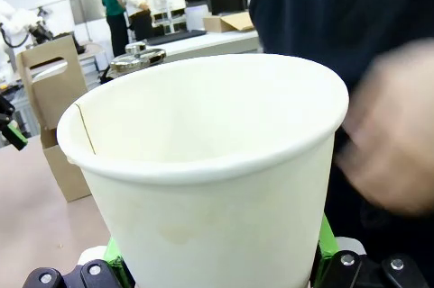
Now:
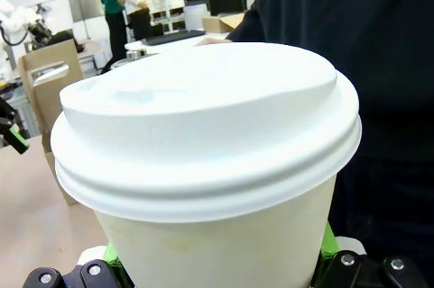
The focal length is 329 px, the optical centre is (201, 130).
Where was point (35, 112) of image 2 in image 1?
[34, 109]
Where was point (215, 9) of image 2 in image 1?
[216, 9]
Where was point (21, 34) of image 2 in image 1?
[22, 36]
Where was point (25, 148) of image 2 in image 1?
[24, 144]
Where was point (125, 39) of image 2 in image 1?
[127, 40]
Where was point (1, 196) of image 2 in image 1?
[0, 193]
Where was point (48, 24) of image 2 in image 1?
[49, 26]
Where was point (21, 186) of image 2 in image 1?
[20, 184]
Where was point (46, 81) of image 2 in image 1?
[45, 77]
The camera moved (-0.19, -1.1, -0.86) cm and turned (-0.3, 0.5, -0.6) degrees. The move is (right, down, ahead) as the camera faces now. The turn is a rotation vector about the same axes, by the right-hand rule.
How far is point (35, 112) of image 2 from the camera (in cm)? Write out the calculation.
Match in image 1: (34, 109)
Lens distortion: too large to triangulate
Depth by eye ~ 45.4 cm
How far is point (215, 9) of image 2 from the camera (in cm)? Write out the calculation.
Match in image 1: (216, 9)
Lens distortion: too large to triangulate
Depth by eye ~ 662.6 cm
